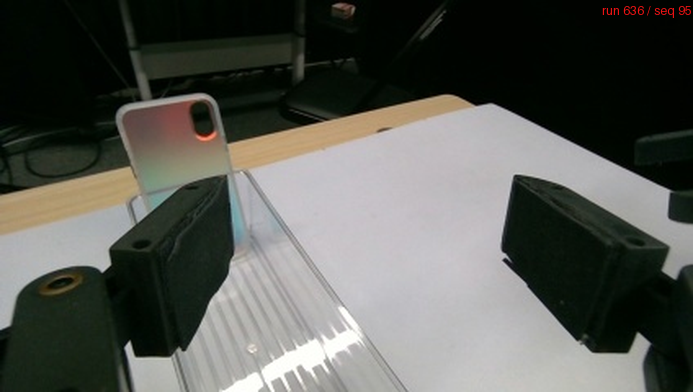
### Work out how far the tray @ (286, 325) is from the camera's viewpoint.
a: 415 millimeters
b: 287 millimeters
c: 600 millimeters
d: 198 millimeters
b

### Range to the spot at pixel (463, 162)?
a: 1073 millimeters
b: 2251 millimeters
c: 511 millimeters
c

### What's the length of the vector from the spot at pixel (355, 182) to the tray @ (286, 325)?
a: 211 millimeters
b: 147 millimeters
a

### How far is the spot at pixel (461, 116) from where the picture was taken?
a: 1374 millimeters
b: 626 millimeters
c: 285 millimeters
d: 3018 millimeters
b

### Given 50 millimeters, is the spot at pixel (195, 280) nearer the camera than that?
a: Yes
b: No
b

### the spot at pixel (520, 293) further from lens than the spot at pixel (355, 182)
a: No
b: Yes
a

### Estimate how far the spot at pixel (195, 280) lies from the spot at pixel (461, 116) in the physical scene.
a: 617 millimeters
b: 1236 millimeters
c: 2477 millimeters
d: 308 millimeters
a

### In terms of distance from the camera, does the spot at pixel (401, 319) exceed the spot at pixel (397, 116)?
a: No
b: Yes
a

